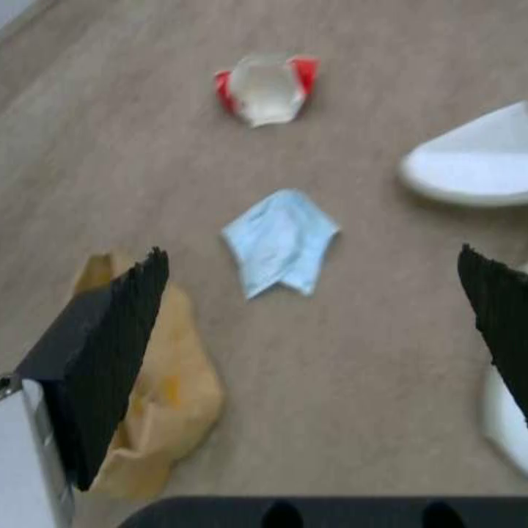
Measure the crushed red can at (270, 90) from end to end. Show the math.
True size ≈ 14.2 cm
Edges: (215, 90), (311, 90)
Apparent size = 311 - 215 = 96 px
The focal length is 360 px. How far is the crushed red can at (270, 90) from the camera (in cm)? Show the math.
Distance = focal length · true size / apparent size = 360 · 14.2 / 96 = 53.2 cm
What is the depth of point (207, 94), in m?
0.57
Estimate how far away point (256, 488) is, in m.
0.31
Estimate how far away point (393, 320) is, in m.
0.37
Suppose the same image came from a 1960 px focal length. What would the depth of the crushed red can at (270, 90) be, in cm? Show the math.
Distance = focal length · true size / apparent size = 1960 · 14.2 / 96 = 289.9 cm
